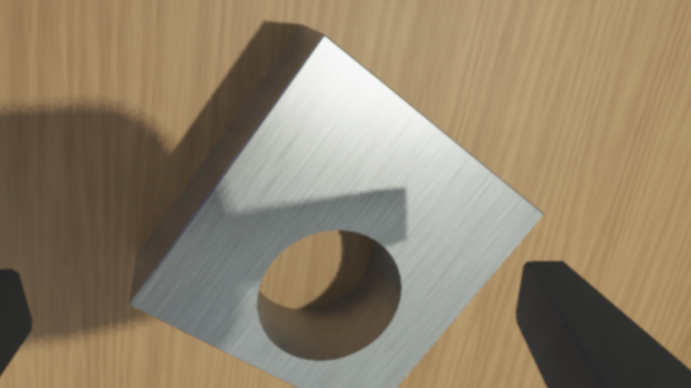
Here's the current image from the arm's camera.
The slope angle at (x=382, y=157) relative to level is 0 degrees.
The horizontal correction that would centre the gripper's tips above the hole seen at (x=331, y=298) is 27mm.
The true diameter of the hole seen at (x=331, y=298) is 38mm.
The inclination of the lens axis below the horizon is 65 degrees.
